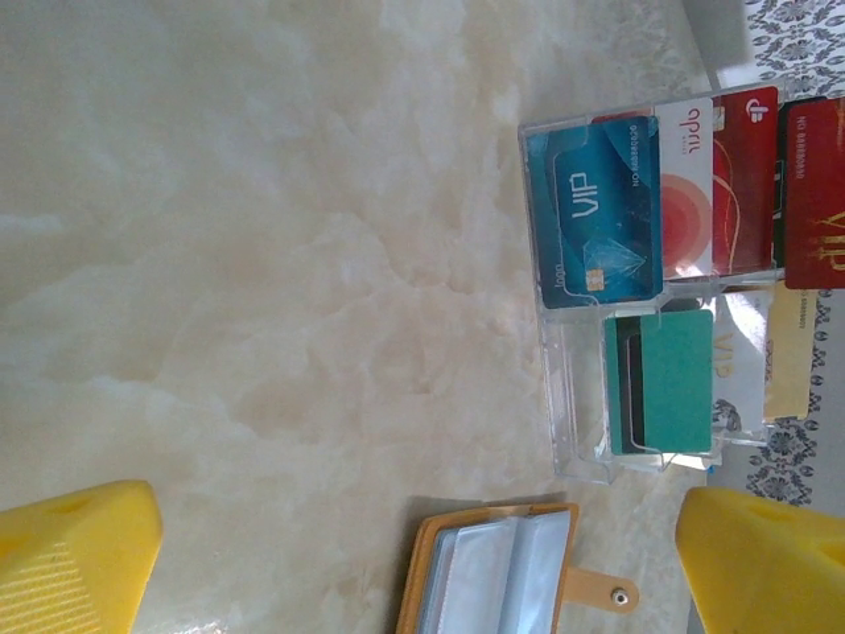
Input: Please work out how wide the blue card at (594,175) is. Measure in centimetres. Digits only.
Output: 5.9
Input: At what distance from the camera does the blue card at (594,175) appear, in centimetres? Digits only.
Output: 24.5
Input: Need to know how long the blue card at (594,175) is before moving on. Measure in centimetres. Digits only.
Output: 8.7
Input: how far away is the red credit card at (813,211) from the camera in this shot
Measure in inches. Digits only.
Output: 9.8
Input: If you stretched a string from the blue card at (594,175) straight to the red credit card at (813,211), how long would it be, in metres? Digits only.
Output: 0.109
